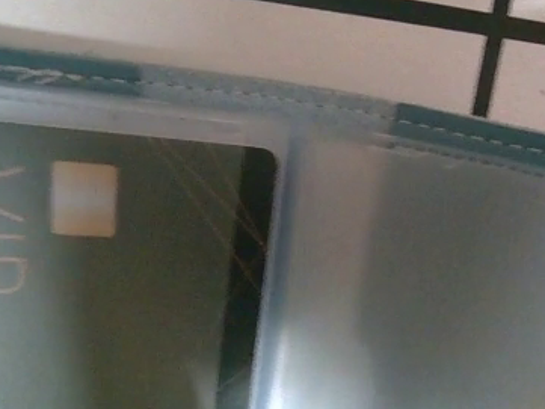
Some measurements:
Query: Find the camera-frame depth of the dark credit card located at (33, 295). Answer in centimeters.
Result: About 9.2 centimeters from the camera.
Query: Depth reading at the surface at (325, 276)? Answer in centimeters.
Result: Estimated at 10.0 centimeters.
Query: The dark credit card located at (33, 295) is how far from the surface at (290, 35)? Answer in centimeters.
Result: Close to 5.7 centimeters.
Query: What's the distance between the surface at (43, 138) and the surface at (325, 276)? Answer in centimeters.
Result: Looks like 4.7 centimeters.
